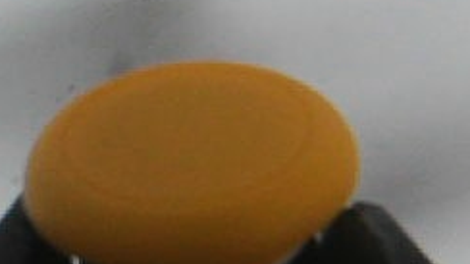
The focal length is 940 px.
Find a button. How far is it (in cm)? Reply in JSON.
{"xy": [185, 176], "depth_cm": 10.5}
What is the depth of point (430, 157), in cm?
18.9
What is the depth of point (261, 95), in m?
0.119
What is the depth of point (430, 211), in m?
0.192
